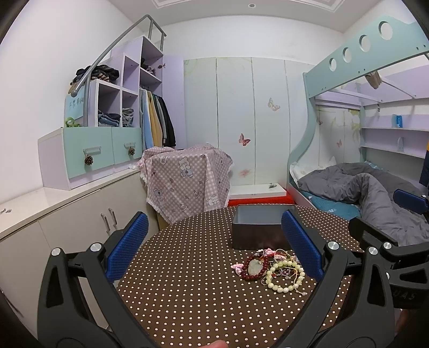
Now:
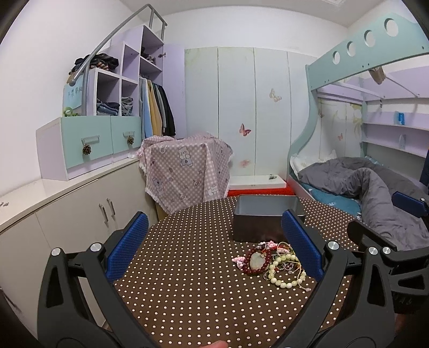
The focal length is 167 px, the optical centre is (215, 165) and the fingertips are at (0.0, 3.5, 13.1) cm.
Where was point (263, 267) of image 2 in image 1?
[261, 273]
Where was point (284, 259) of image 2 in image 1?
[281, 265]
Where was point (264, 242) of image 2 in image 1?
[262, 250]
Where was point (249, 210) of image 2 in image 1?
[247, 219]
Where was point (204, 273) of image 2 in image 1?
[204, 280]
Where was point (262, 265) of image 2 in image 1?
[260, 271]
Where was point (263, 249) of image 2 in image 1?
[260, 256]
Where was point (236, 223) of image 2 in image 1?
[234, 231]
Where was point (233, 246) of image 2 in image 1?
[232, 254]
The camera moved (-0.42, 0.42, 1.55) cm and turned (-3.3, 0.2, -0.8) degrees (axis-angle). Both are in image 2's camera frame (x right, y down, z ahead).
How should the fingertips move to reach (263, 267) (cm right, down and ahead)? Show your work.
In image 1: (261, 273)
Lens distortion: too large to triangulate
Depth by eye ~ 21.9 cm
Right of the camera ~ 7.6 cm
Down from the camera ~ 16.1 cm
From the fingertips = (right, down, depth) - fingertips = (7.6, 16.1, 21.9) - (0.0, 3.5, 13.1) = (7.6, 12.6, 8.8) cm
Would the fingertips close on that exact spot? no
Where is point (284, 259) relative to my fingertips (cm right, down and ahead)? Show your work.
In image 1: (281, 265)
Lens distortion: too large to triangulate
Depth by eye ~ 22.6 cm
Right of the camera ~ 11.4 cm
Down from the camera ~ 15.6 cm
From the fingertips = (right, down, depth) - fingertips = (11.4, 15.6, 22.6) - (0.0, 3.5, 13.1) = (11.4, 12.1, 9.5) cm
Would the fingertips close on that exact spot? no
